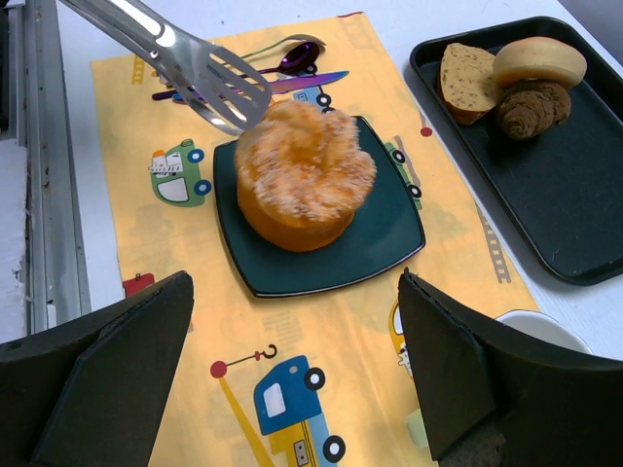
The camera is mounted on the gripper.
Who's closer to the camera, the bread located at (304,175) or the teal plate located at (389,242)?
The bread
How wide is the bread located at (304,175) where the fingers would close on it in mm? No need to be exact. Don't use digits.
One hundred twelve millimetres
